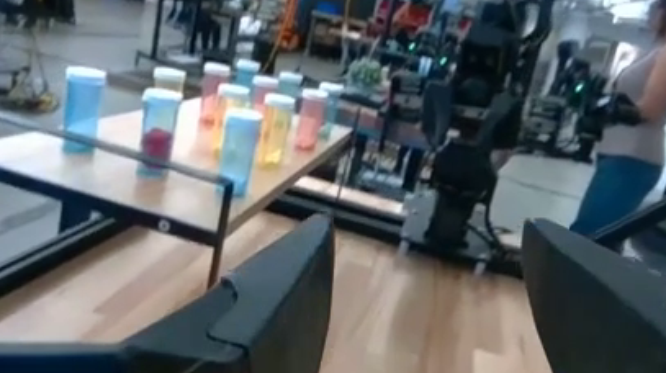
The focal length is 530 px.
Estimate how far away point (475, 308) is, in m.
0.605
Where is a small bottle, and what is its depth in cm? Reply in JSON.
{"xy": [85, 79], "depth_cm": 37.7}
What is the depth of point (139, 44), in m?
4.458
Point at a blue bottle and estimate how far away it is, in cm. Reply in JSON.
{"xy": [243, 126], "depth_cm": 36.8}
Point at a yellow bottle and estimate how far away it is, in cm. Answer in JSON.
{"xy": [279, 105], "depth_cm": 46.4}
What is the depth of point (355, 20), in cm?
421.9
